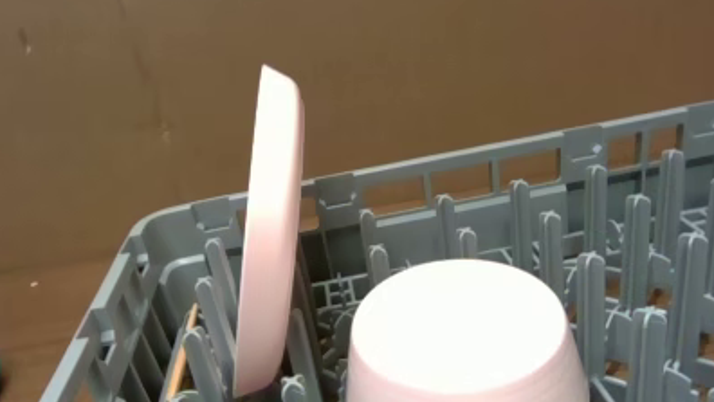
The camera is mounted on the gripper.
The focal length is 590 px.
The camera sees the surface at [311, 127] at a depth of 23.7 inches.
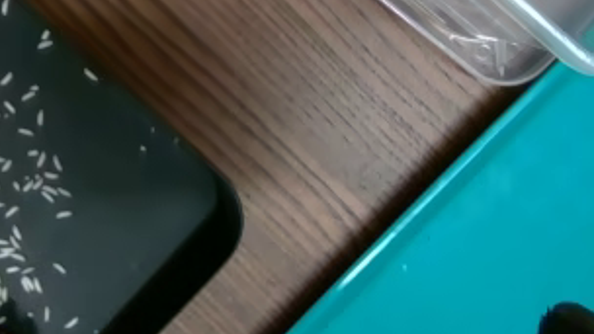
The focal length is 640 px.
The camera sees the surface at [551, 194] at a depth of 12.0 inches.
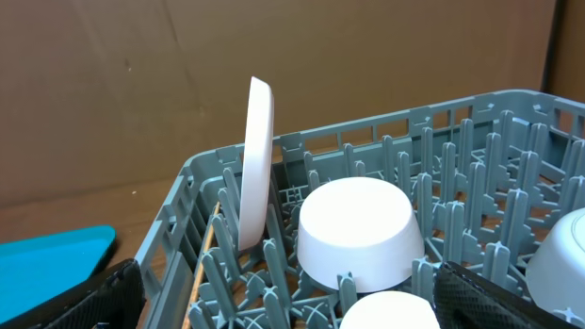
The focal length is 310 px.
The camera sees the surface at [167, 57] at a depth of 21.3 inches.
